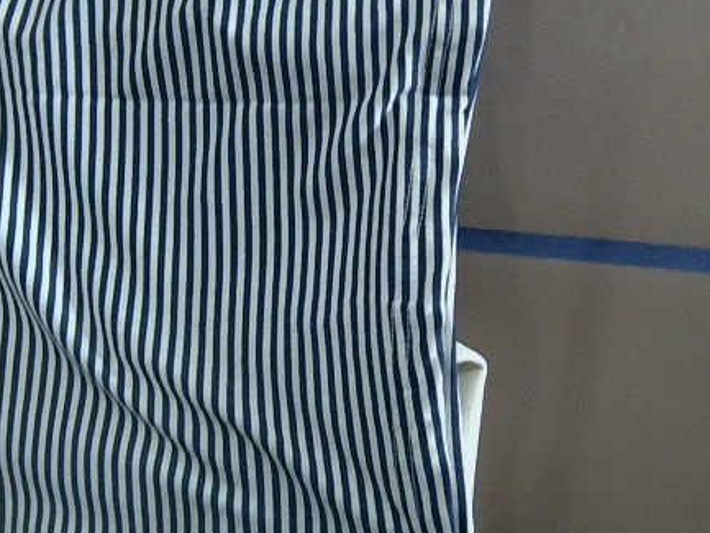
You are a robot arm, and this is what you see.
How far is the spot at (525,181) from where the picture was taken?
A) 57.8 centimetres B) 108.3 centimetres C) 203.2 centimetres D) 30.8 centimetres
D
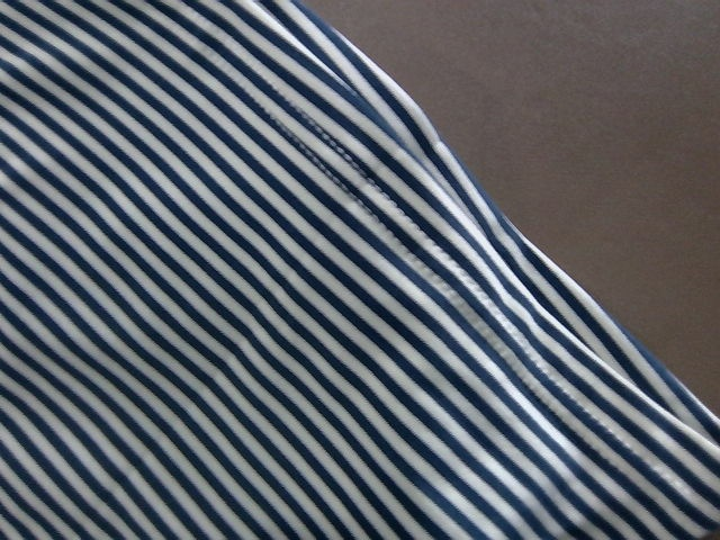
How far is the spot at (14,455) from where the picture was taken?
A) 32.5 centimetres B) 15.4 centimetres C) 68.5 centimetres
B
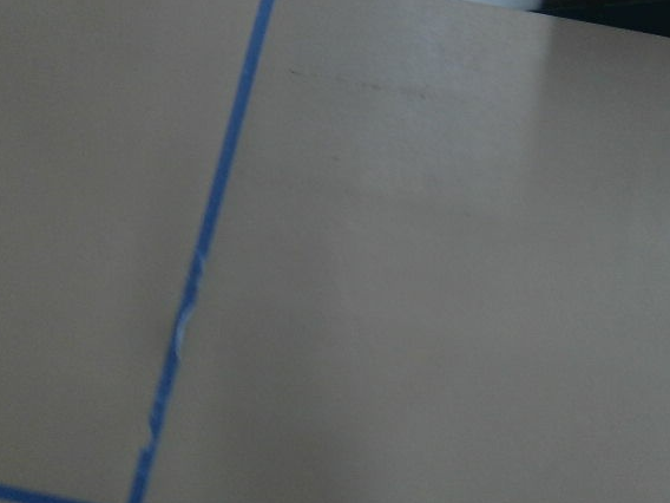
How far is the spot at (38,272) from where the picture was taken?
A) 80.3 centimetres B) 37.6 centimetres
B
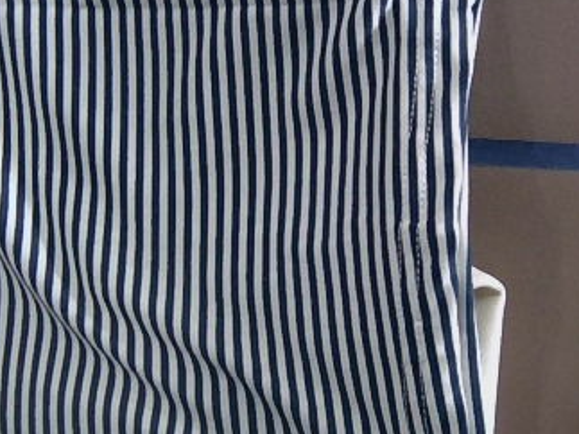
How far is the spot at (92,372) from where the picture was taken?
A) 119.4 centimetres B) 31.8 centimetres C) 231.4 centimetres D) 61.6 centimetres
B
